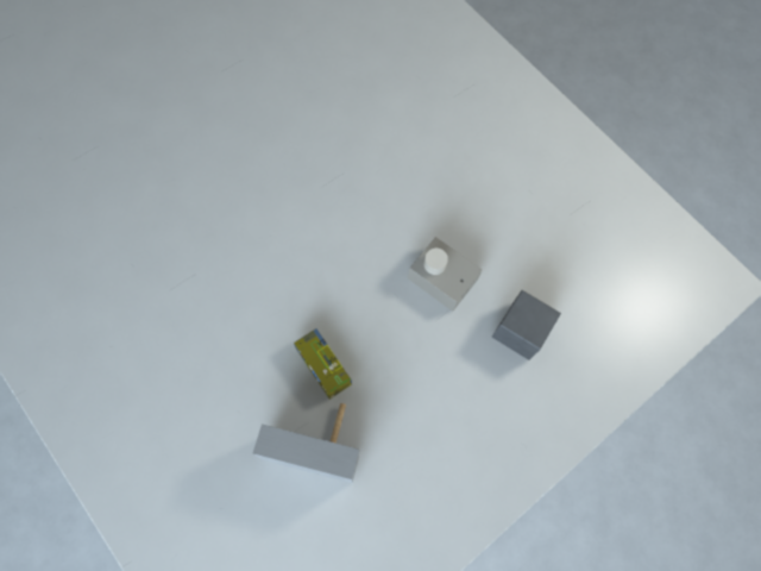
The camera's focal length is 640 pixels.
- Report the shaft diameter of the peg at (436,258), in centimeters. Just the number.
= 3.0
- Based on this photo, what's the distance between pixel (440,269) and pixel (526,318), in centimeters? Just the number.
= 12.8
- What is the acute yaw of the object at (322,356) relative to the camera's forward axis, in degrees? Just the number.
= 39
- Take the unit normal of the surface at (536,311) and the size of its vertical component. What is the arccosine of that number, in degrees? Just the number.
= 0
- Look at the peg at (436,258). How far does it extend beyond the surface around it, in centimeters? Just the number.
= 2.1
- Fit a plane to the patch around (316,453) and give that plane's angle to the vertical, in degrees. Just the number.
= 90
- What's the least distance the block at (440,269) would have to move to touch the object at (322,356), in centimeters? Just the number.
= 14.9
